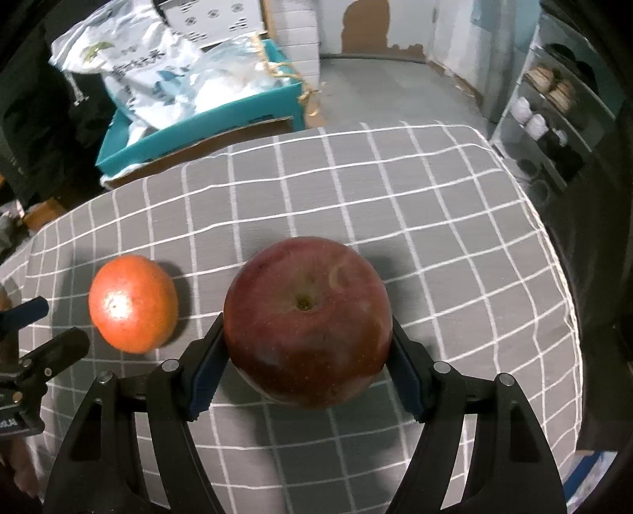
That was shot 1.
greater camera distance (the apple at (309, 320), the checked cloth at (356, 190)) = checked cloth
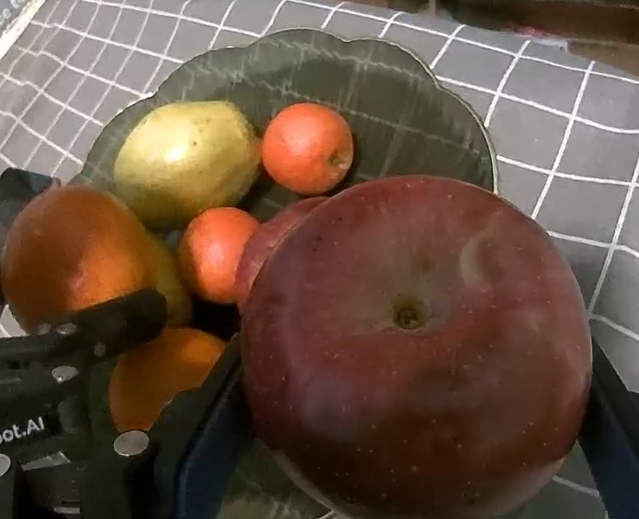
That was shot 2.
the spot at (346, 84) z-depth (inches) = 11
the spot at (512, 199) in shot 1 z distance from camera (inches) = 6
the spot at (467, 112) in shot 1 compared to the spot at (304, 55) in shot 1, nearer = spot at (304, 55) in shot 1
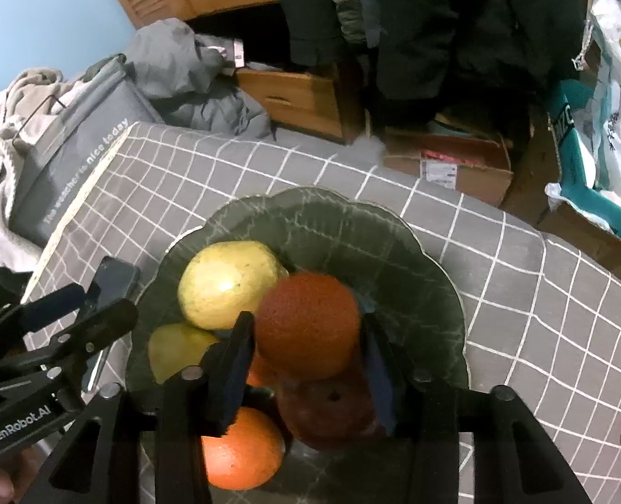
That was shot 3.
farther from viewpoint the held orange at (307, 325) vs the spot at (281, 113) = spot at (281, 113)
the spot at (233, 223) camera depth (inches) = 9
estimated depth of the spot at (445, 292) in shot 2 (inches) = 3
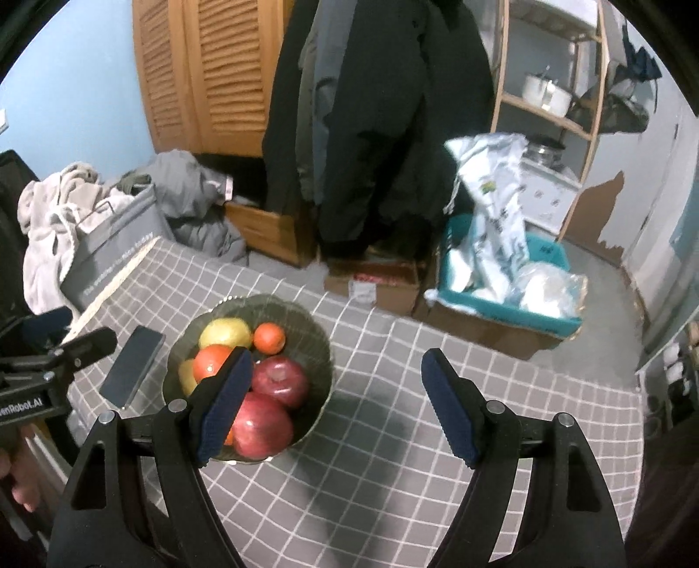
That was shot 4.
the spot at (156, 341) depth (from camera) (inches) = 15
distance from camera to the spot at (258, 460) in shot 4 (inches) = 9
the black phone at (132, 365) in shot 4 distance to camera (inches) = 13
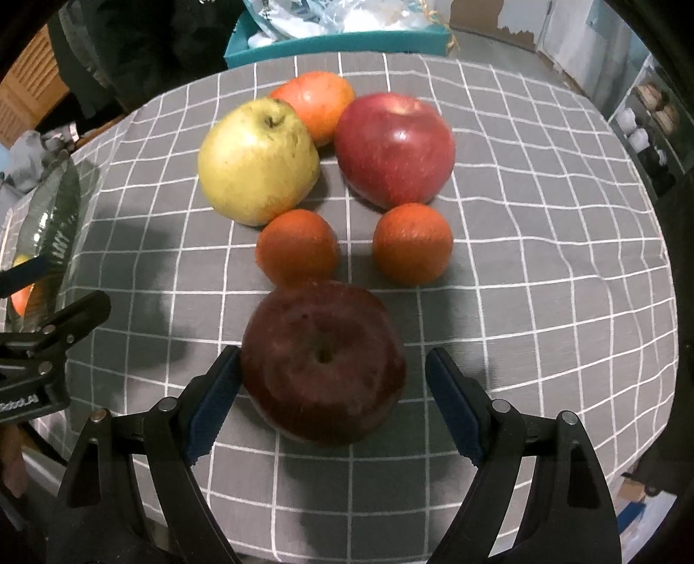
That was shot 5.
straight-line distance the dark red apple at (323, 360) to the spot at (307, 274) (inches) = 2
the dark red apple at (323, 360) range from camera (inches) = 4
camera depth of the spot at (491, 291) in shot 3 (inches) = 7
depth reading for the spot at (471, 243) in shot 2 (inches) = 4
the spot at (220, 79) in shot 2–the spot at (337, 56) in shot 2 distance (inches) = 3
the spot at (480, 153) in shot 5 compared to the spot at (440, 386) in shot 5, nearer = spot at (440, 386) in shot 5
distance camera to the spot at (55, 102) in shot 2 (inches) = 15
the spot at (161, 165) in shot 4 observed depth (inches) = 27
